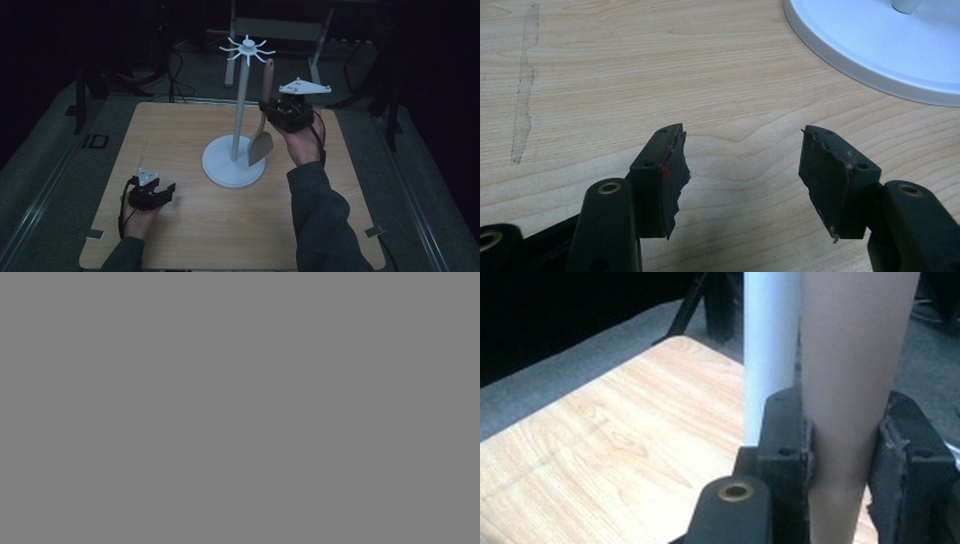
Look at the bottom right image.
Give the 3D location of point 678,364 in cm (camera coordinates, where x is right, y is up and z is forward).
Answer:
(-5.5, 6.1, 63.5)

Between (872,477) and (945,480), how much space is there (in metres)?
0.019

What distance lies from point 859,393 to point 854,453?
0.60 inches

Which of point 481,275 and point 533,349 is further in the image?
point 533,349

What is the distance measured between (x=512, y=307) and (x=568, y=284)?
6.38 inches

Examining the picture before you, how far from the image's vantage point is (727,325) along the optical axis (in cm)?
166.3

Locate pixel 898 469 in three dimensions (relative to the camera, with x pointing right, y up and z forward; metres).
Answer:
(0.032, -0.011, 0.073)

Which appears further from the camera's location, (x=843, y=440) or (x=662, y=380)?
(x=662, y=380)

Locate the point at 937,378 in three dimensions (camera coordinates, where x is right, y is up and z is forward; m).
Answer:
(0.777, 0.104, 1.456)

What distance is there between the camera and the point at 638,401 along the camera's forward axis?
582 millimetres

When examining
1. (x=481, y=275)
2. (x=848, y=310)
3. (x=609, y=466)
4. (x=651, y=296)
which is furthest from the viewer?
(x=651, y=296)

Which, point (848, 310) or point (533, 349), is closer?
point (848, 310)

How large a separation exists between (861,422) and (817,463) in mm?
14

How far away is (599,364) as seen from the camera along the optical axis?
5.371 feet

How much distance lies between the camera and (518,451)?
0.533m

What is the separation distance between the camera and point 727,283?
1.551 m

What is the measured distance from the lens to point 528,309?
1.309 m

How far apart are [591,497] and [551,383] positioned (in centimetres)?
119.7

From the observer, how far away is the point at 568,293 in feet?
4.451

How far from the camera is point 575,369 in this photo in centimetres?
163.3

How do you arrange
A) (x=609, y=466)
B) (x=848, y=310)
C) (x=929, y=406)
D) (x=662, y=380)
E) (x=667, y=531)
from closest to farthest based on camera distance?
(x=848, y=310), (x=667, y=531), (x=609, y=466), (x=662, y=380), (x=929, y=406)

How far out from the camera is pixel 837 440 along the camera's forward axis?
0.083 meters
